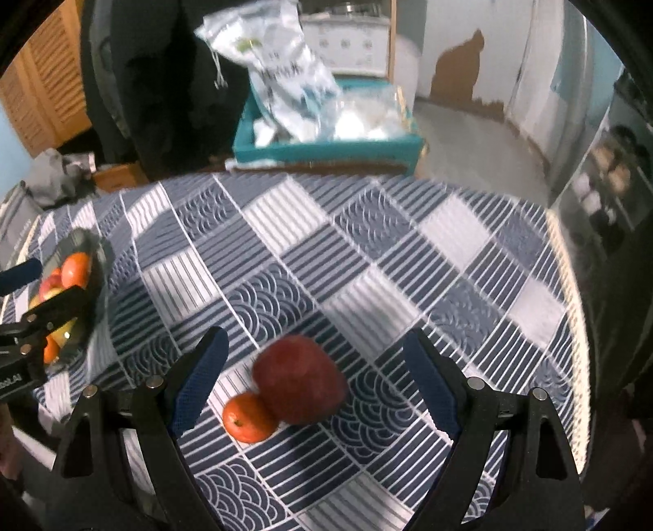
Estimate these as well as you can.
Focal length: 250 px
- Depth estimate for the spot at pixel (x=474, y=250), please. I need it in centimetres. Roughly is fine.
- 26 centimetres
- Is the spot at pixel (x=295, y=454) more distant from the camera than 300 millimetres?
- no
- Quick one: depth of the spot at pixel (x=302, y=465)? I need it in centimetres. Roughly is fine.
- 16 centimetres
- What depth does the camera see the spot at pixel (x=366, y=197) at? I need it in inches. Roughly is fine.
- 11 inches
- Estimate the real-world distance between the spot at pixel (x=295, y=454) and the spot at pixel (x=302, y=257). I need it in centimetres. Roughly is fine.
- 20 centimetres
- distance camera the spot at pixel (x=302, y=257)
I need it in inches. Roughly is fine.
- 11 inches
